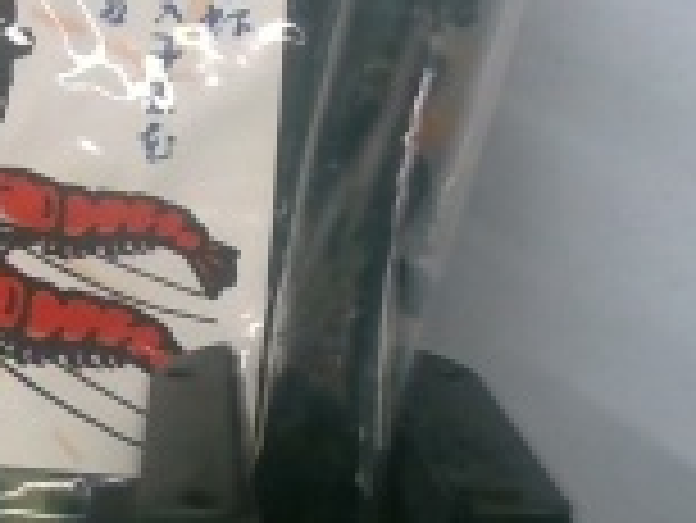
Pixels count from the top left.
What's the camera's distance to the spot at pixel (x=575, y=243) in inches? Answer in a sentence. I'd estimate 5 in.
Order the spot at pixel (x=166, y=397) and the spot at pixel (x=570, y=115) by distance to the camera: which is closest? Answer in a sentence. The spot at pixel (x=166, y=397) is closer to the camera.
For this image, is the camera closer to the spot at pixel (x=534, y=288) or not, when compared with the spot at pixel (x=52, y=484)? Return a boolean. False
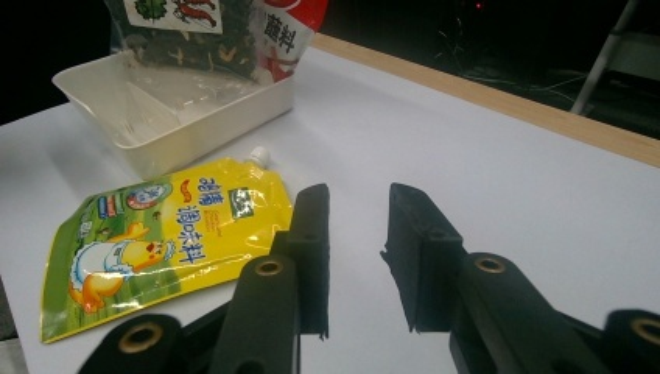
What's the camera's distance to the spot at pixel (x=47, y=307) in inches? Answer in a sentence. I'd estimate 10 in.
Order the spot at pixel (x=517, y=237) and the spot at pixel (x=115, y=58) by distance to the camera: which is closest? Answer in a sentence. The spot at pixel (x=517, y=237) is closer to the camera.
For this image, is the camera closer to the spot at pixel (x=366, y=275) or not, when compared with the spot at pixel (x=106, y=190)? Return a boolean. True
